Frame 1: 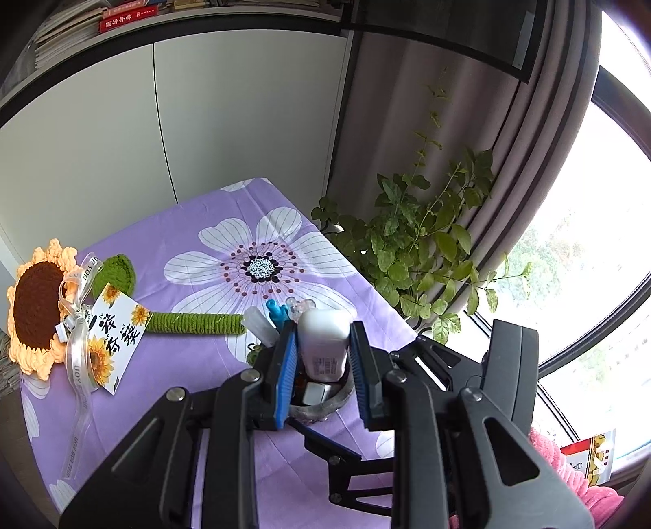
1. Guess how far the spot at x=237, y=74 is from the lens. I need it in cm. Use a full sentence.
Along the camera's viewing axis, the spot at x=237, y=74 is 42.9 centimeters out.
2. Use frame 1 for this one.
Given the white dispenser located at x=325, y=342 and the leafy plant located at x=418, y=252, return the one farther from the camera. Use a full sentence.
Looking at the white dispenser located at x=325, y=342 and the leafy plant located at x=418, y=252, the one further back is the leafy plant.
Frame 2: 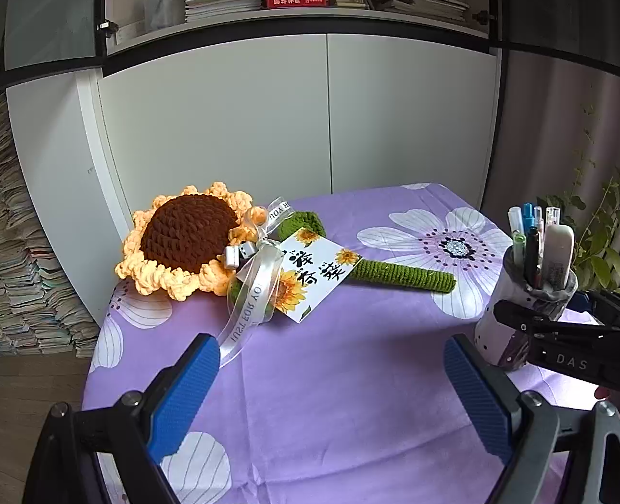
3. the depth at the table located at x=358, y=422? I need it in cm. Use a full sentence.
The distance from the camera to the table located at x=358, y=422 is 20.0 centimeters.
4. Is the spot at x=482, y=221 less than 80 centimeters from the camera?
Yes
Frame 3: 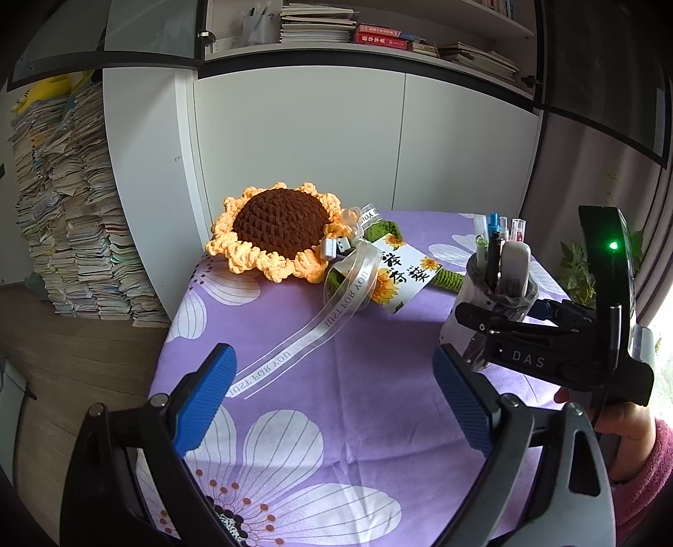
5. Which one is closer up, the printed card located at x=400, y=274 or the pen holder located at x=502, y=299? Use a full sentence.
Between the printed card located at x=400, y=274 and the pen holder located at x=502, y=299, the one closer to the camera is the pen holder.
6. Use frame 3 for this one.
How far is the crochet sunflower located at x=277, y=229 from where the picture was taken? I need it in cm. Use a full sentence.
The crochet sunflower located at x=277, y=229 lies at roughly 29.8 centimeters from the camera.
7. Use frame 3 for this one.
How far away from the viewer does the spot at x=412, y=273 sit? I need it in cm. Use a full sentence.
From where the picture was taken, the spot at x=412, y=273 is about 29.6 centimeters away.
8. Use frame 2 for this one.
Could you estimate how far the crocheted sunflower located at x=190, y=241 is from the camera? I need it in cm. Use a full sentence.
Looking through the camera, the crocheted sunflower located at x=190, y=241 is about 31.7 centimeters away.
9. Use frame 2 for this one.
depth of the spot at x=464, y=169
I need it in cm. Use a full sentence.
Seen from the camera, the spot at x=464, y=169 lies at a depth of 79.7 centimeters.
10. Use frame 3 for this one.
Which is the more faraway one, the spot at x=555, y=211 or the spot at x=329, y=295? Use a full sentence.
Out of the spot at x=555, y=211 and the spot at x=329, y=295, the one further from the camera is the spot at x=555, y=211.
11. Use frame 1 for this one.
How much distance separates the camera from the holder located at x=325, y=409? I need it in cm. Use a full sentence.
From the look of it, the holder located at x=325, y=409 is 13.7 centimeters from the camera.
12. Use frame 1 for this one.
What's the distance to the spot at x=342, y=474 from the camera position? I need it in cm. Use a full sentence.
The camera sees the spot at x=342, y=474 at a depth of 11.6 centimeters.
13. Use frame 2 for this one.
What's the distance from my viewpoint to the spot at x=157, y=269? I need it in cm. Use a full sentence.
Along the camera's viewing axis, the spot at x=157, y=269 is 30.6 centimeters out.
